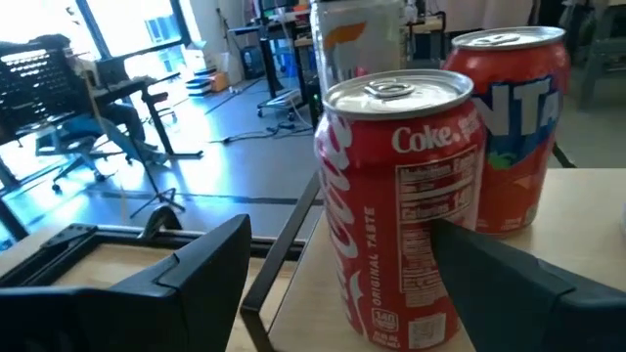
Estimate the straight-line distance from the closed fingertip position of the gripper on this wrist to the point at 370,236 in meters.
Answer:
0.015

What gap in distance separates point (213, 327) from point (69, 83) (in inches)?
95.49

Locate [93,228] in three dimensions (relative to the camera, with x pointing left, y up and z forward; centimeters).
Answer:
(39.5, -9.0, 55.4)

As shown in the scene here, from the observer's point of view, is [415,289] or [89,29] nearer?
[415,289]

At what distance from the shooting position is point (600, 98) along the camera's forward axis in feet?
9.292

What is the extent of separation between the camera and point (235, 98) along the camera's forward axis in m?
4.764

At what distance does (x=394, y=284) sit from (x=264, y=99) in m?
4.612

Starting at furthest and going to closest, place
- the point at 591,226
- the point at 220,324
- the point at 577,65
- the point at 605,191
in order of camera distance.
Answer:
the point at 577,65
the point at 605,191
the point at 591,226
the point at 220,324

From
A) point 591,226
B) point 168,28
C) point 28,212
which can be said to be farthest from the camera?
point 168,28

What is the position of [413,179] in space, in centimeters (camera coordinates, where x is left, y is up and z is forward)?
(-3.2, -0.1, 10.6)

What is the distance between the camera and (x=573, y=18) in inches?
105.67

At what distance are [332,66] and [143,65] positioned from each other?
4708mm

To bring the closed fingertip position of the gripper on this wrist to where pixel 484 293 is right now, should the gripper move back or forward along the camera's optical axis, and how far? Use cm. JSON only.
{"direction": "back", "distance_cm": 2.9}

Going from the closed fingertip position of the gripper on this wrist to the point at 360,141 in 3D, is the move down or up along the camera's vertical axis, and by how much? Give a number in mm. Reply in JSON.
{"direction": "up", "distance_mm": 31}

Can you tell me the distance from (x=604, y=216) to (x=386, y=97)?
20.3 centimetres

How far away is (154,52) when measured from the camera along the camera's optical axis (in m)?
4.331

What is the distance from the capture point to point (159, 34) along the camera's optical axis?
451.0cm

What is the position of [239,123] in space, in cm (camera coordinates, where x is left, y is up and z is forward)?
(93.6, 63.4, 375.9)

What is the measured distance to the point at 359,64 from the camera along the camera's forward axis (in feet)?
0.607

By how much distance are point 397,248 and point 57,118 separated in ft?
7.874

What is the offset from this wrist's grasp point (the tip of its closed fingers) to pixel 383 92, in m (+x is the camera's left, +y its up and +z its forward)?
(-0.014, 0.050, 0.009)

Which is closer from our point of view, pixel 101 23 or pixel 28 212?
pixel 28 212

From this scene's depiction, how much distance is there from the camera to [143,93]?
9.358 feet

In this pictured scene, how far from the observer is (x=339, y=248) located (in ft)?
0.450

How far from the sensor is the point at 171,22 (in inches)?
183.89

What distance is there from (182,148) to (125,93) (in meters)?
1.029

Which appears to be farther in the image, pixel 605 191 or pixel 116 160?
pixel 116 160
